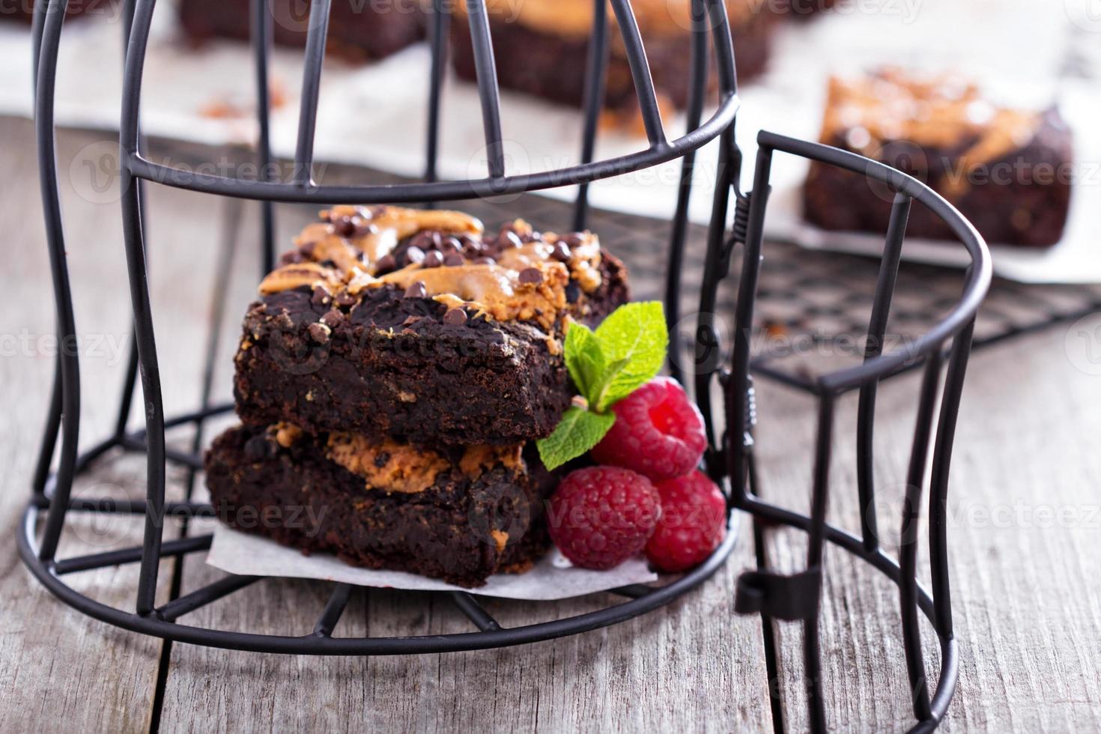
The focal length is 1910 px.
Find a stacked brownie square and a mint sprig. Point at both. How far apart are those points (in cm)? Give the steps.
Stacked brownie square: at (407, 389), depth ≈ 31.9 cm
Mint sprig: at (606, 375), depth ≈ 33.2 cm
Difference in the image plane ≈ 3.4 cm
Depth difference = 33.2 - 31.9 = 1.3 cm
Straight-line distance = sqrt(difference in the image plane^2 + depth difference^2) = sqrt(3.4^2 + 1.3^2) = 3.6 cm
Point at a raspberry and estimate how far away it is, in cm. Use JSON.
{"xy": [602, 515], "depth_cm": 32.8}
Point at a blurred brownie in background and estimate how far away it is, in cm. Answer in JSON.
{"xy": [944, 159], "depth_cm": 47.3}
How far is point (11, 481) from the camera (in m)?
0.38
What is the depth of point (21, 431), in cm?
39.3
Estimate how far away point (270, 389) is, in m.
0.33
